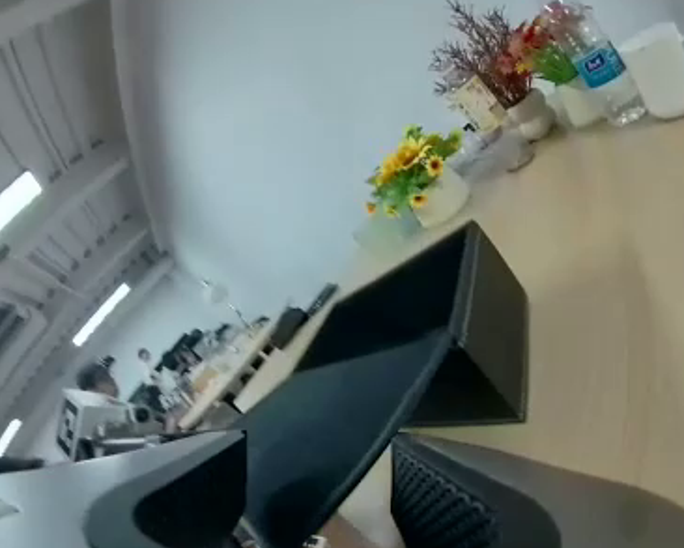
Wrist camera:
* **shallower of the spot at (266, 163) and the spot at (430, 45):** The spot at (430, 45)
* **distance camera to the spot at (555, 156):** 0.4 meters
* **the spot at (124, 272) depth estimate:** 3.9 meters
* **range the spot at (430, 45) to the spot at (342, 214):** 0.9 meters
